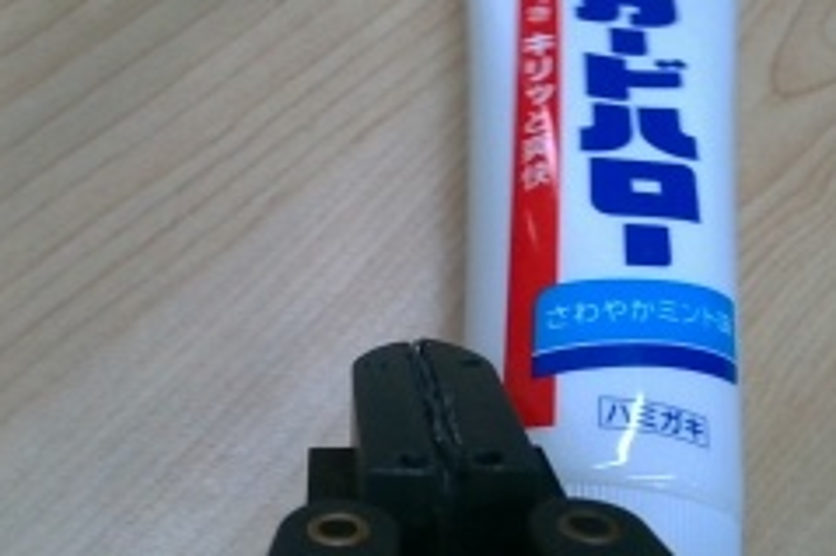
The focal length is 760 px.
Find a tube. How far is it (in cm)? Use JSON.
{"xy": [627, 208], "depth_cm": 12.3}
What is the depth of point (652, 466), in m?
0.114
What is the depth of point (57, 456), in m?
0.131
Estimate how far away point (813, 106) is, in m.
0.161
